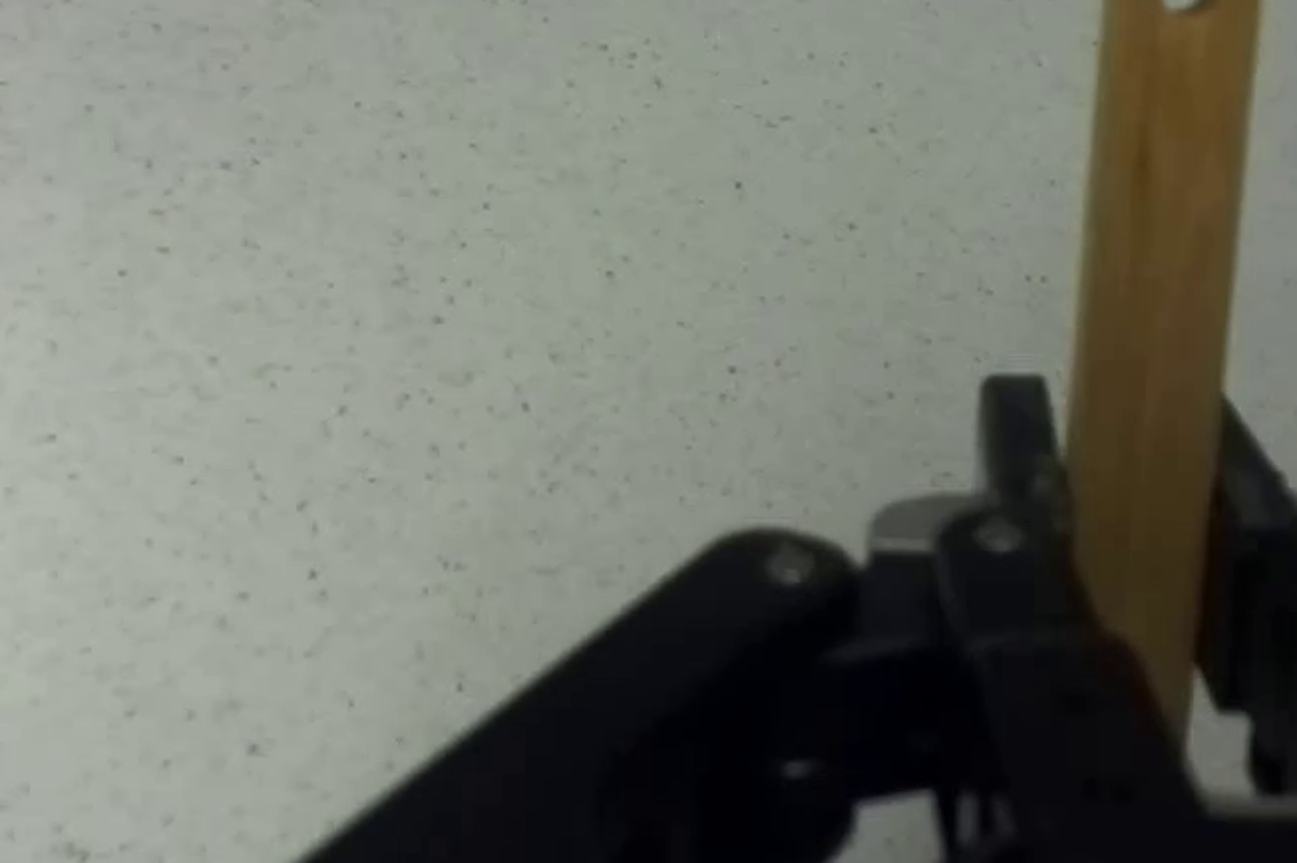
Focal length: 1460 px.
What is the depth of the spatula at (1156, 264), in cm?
13.3
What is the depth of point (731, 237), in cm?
37.3
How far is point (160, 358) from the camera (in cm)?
29.9
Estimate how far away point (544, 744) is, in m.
0.099
